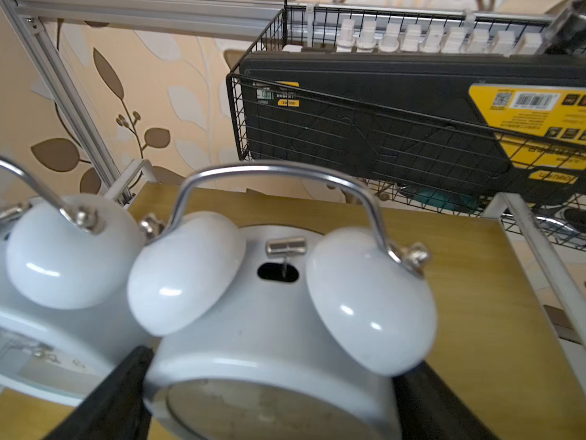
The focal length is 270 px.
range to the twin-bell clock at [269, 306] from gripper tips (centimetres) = 4
